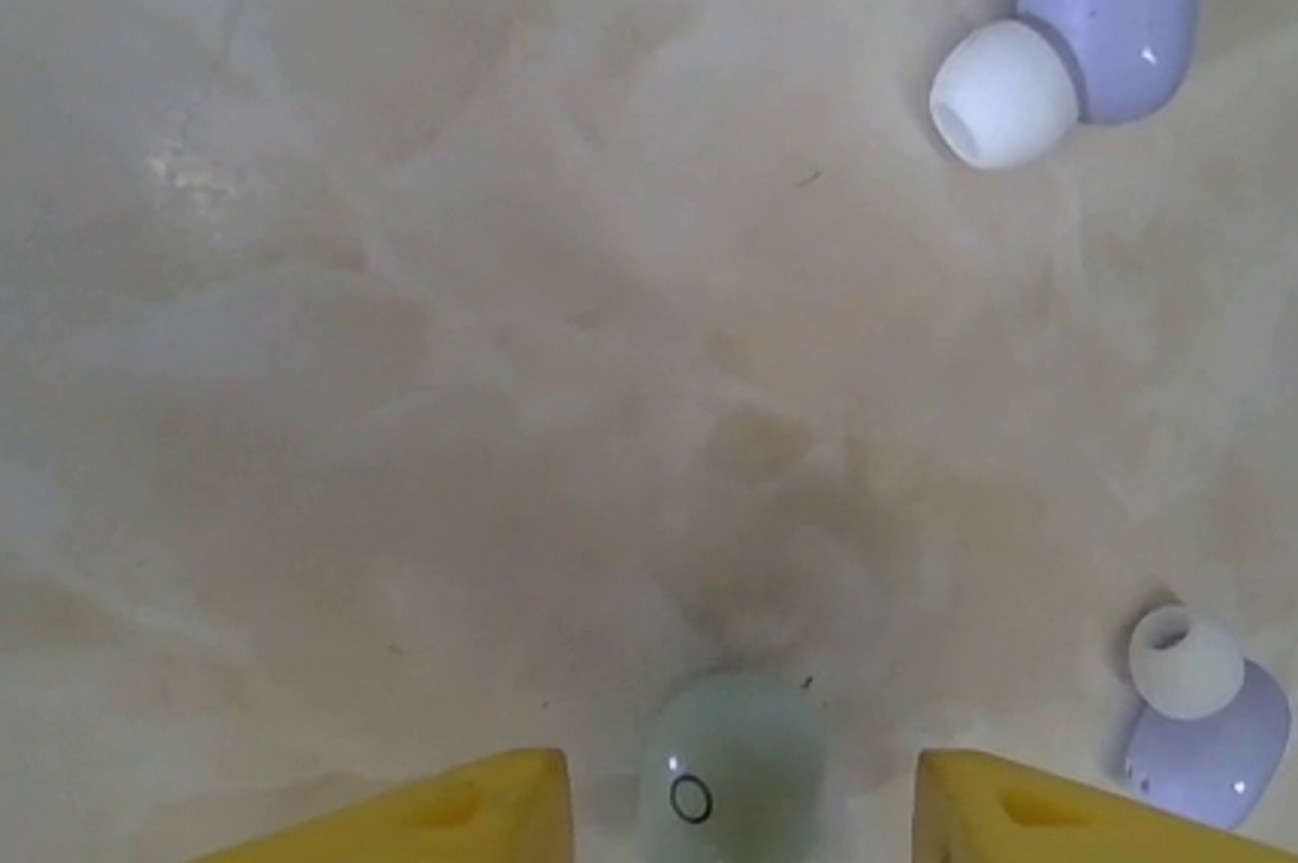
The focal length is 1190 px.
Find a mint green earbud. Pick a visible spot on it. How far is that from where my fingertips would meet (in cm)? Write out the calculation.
Where the fingertips would meet: pixel (745, 808), depth ≈ 9.3 cm
Mint green earbud: pixel (735, 795), depth ≈ 9.8 cm
Ahead = object depth − fingertip depth = 9.8 − 9.3 = 0.5 cm
Right of the fingertips ≈ -0.1 cm
Down from the fingertips ≈ 0.1 cm
Total distance = √(ahead² + right² + down²) = √(0.5² + (-0.1)² + 0.1²) = 0.5 cm
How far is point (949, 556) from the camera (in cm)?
12.0
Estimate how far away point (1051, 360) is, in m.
0.120
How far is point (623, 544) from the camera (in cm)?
10.0
